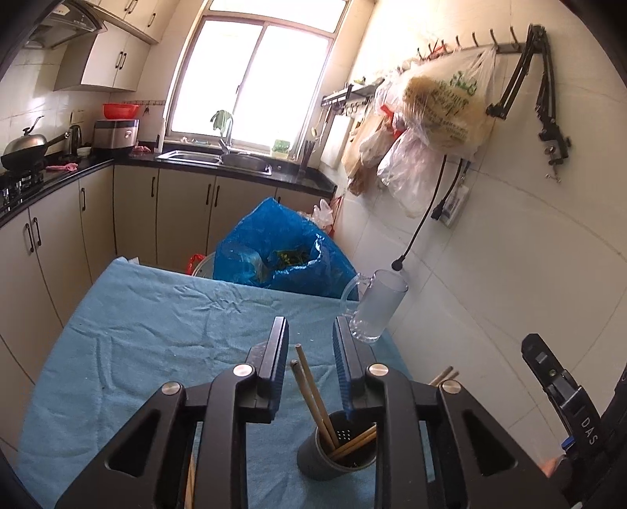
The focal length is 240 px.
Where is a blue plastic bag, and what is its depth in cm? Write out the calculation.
Position in the image: (277, 249)
Endpoints: (227, 236), (343, 254)
Size in the image = sqrt((343 - 227)**2 + (254 - 236)**2) = 117 px
Real size ~ 39.0 cm
Depth = focal length * real size / size in the image = 240 * 39.0 / 117 = 80.0 cm
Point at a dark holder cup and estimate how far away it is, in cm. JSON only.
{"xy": [314, 463], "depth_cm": 20.8}
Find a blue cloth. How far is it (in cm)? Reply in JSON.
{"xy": [147, 327], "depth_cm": 35.1}
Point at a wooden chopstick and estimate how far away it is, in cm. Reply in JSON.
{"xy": [325, 432], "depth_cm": 21.9}
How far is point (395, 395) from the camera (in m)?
0.063
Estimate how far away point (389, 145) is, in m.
0.786
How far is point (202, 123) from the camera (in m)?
1.577
